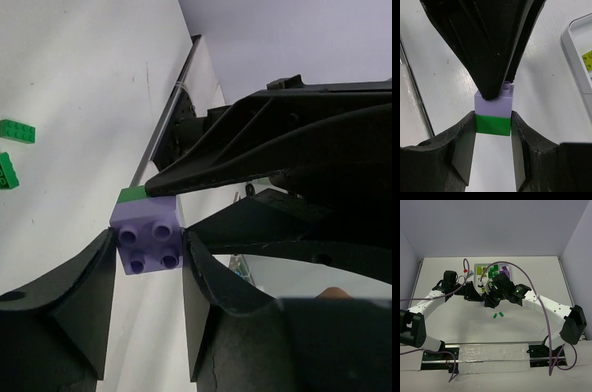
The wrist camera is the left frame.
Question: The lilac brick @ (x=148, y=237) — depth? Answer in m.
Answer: 0.147

